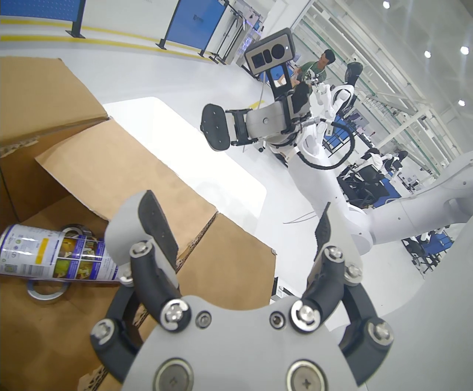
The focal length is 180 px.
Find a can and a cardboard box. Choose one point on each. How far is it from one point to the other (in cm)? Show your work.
Can: at (82, 253), depth ≈ 22.3 cm
Cardboard box: at (69, 164), depth ≈ 21.9 cm
Offset across the image ≈ 11.7 cm
Depth offset = 22.3 - 21.9 = 0.4 cm
Distance = √(offset across the image² + depth offset²) = √(11.7² + 0.4²) = 11.7 cm
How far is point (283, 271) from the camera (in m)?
1.503
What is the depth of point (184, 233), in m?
0.248
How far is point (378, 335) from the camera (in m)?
0.060
